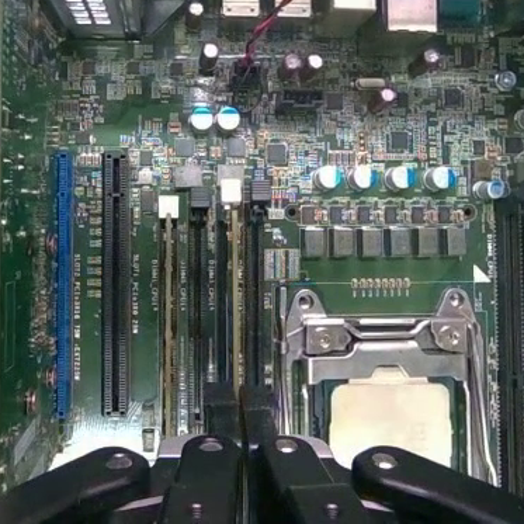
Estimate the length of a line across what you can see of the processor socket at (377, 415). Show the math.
True size ≈ 4.3 cm
Edge pixels: (330, 415), (450, 415)
Size in the image = 450 - 330 = 120 px
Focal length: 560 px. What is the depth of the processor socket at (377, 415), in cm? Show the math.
Depth = focal length × true size / size in the image = 560 × 4.3 / 120 = 20.1 cm
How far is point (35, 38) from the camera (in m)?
0.157
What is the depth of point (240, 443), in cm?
11.4
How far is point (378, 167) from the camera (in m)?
0.205
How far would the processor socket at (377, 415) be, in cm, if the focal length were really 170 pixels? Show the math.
Depth = focal length × true size / size in the image = 170 × 4.3 / 120 = 6.1 cm
